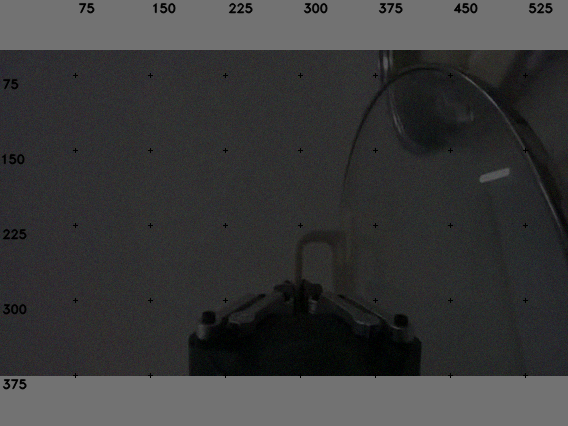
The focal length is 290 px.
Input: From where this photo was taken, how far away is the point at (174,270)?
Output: 496mm
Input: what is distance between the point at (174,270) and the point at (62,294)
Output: 210mm
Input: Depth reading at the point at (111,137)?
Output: 553mm
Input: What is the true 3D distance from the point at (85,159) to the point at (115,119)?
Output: 95mm
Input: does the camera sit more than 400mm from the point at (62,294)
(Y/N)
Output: Y
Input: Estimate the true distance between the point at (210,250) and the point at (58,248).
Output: 288mm
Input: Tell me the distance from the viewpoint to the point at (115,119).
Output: 559mm
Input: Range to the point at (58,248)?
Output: 528mm
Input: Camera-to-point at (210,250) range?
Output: 498mm
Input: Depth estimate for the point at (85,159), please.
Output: 551mm
